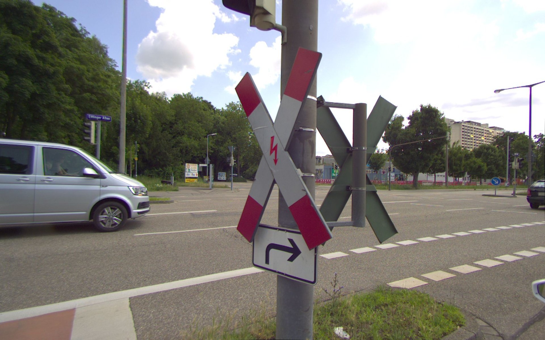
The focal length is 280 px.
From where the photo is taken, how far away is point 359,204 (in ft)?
7.10

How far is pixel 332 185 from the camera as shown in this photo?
2.28 m

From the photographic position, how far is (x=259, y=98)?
2.16m

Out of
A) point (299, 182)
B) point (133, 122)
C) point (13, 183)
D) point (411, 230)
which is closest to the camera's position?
point (299, 182)

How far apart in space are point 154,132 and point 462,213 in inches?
1519

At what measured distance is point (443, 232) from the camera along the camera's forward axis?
7.01m

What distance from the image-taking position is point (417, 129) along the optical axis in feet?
150

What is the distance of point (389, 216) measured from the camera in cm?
938

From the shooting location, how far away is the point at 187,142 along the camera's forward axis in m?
50.8

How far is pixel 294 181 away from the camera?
5.83ft

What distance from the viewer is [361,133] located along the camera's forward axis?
2205 millimetres

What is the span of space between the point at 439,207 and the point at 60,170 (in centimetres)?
1324

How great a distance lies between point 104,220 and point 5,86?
16315mm

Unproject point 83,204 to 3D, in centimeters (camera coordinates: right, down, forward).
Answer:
(-421, 68, 614)

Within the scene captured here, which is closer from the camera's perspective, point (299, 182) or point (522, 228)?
point (299, 182)

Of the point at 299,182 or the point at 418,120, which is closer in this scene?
the point at 299,182

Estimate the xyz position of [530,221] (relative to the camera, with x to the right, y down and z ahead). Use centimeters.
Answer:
(815, 151, 889)

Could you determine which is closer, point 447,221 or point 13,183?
point 13,183

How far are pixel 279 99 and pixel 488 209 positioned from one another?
544 inches

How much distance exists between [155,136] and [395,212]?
37767 mm

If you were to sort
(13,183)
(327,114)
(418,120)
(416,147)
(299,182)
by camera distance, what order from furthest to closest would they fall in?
(416,147), (418,120), (13,183), (327,114), (299,182)

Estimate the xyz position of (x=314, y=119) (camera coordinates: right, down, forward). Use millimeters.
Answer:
(324, -409, 2239)

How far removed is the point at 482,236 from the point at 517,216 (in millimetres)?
5177
